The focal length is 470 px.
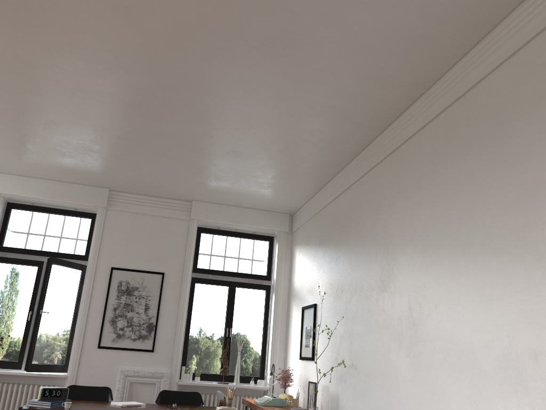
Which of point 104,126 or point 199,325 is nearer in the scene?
point 104,126

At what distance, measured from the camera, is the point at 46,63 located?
15.3 feet

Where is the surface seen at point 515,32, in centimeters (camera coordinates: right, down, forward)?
(179, -134, 348)

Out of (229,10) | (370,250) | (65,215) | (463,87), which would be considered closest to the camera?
(229,10)

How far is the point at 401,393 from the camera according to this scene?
4.40 metres

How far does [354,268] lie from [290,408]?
2.14m

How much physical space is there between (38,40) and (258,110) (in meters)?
2.23

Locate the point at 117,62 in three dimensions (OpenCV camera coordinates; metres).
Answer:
(-1.50, -1.47, 4.57)

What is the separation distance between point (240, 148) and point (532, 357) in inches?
168

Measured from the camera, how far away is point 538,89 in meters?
3.23

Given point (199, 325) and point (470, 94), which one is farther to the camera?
point (199, 325)

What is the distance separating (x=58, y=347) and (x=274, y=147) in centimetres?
476

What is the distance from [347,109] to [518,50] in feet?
6.28

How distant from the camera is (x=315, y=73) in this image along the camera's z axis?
4515 mm

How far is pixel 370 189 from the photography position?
18.7 ft

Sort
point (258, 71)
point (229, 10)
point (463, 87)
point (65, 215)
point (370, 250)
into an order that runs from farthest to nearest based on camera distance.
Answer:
1. point (65, 215)
2. point (370, 250)
3. point (258, 71)
4. point (463, 87)
5. point (229, 10)

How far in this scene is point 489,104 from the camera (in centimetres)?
372

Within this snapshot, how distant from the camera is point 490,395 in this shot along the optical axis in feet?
10.7

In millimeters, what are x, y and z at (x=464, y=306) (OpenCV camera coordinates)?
(1489, 707, 3683)

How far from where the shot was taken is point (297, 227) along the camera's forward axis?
8.55 meters

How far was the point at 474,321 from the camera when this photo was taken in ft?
11.6

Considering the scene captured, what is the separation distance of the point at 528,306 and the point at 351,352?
286 cm
